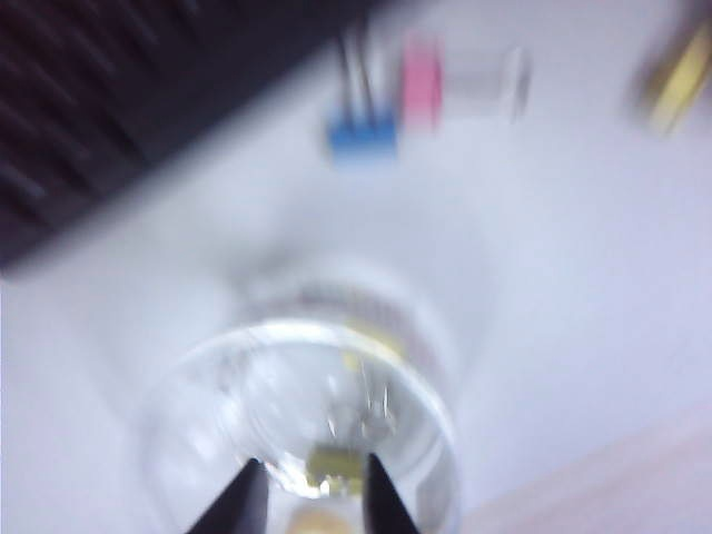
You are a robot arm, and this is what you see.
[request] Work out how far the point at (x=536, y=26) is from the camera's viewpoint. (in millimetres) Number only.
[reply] 180
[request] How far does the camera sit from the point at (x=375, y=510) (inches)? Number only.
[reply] 3.1
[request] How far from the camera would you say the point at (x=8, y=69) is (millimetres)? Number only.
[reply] 170
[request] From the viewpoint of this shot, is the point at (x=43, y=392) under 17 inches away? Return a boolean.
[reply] True
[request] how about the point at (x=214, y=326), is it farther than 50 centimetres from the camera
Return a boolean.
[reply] False
